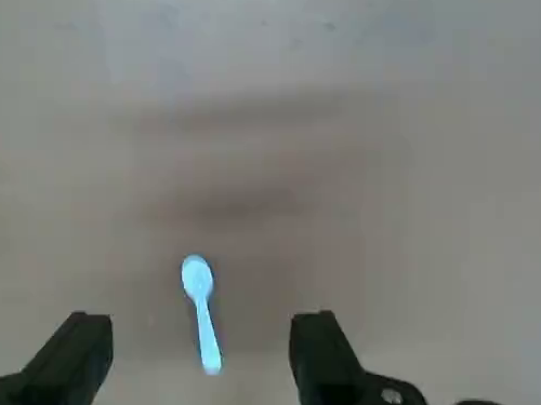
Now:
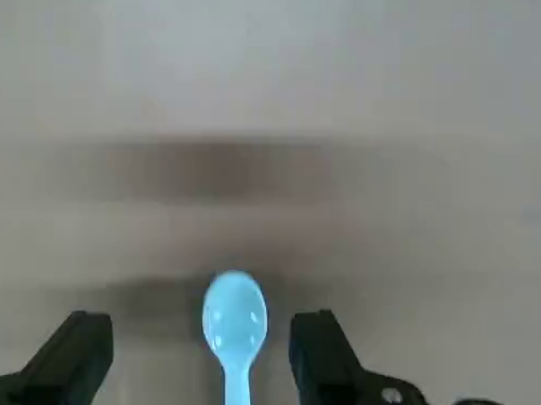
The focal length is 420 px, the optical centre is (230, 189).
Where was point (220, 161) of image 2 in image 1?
[182, 209]
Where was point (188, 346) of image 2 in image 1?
[178, 293]
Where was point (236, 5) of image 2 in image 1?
[181, 144]
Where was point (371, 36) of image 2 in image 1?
[242, 150]
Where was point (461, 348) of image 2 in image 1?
[309, 283]
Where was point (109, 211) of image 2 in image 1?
[135, 235]
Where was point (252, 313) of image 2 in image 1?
[204, 275]
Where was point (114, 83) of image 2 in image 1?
[131, 180]
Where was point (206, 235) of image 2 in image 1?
[180, 242]
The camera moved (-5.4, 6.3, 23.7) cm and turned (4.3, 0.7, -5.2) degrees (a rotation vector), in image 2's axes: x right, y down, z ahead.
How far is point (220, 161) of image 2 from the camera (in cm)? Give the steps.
Same point in image 1: (182, 209)
Lens distortion: small
Without the rotation = (182, 209) rotated by (-4.3, -0.7, 5.2) degrees = (173, 236)
Shift in y = 236 - 161 = 75 px
Pixels from centre = 236 - 189 = 47 px
Depth = (focal length * move down - pixels from centre * move ahead) / shift = (420 * 6.3 - 47 * 23.7) / 75 = (2646 - 1113.9) / 75 = 1532.1 / 75 = 20.4 cm
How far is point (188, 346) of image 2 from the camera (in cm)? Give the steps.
Same point in image 1: (178, 293)
Lens distortion: small
Without the rotation = (178, 293) rotated by (-4.3, -0.7, 5.2) degrees = (161, 322)
Shift in x = 161 - 188 = -27 px
Pixels from centre = 161 - 230 = -69 px
Depth = (focal length * move right - pixels from centre * move ahead) / shift = (420 * (-5.4) - (-69) * 23.7) / (-27) = (-2268 - (-1635.3)) / (-27) = -632.7 / (-27) = 23.4 cm
